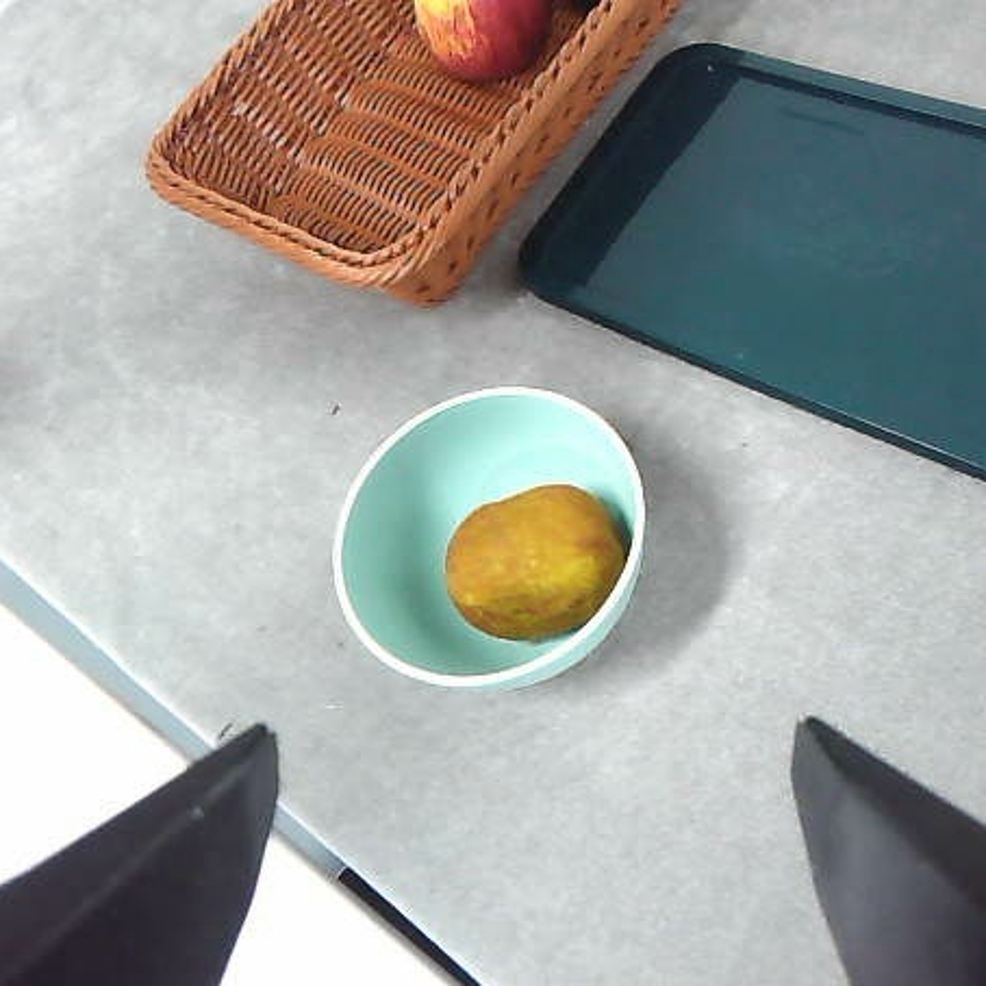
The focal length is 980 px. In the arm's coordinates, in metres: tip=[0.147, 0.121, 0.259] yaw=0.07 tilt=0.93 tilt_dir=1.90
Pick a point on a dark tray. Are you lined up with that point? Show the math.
Dark tray: pixel (958, 281)
Spot straight below the gripper: (766, 953)
Offset right in the image ≈ 0.105 m
Offset up in the image ≈ 0.251 m
Image right, in the arm's axes = (cos(yaw), sin(yaw)) = (cos(0.07), sin(0.07)) = (0.998, 0.070)
Image up, in the arm's axes = (-sin(yaw), cos(yaw)) = (-0.070, 0.998)
Move = offset right × image right + offset up × image up = 0.105 × (0.998, 0.070) + 0.251 × (-0.070, 0.998) = (0.087, 0.258) m
New position = tip + move = (0.147, 0.121) + (0.087, 0.258) = (0.234, 0.379) m
Distance to move = √(0.087² + 0.258²) = 0.272 m
Lined up (within 0.02 m)? 0.272 ≥ 0.02, so no
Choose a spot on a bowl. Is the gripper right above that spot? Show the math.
Bowl: pixel (481, 446)
Spot straight below the gripper: (766, 953)
Offset right in the image ≈ -0.094 m
Offset up in the image ≈ 0.193 m
Image right, in the arm's axes = (cos(yaw), sin(yaw)) = (cos(0.07), sin(0.07)) = (0.998, 0.070)
Image up, in the arm's axes = (-sin(yaw), cos(yaw)) = (-0.070, 0.998)
Move = offset right × image right + offset up × image up = -0.094 × (0.998, 0.070) + 0.193 × (-0.070, 0.998) = (-0.107, 0.186) m
New position = tip + move = (0.147, 0.121) + (-0.107, 0.186) = (0.040, 0.307) m
Distance to move = √((-0.107)² + 0.186²) = 0.215 m
Lined up (within 0.02 m)? 0.215 ≥ 0.02, so no
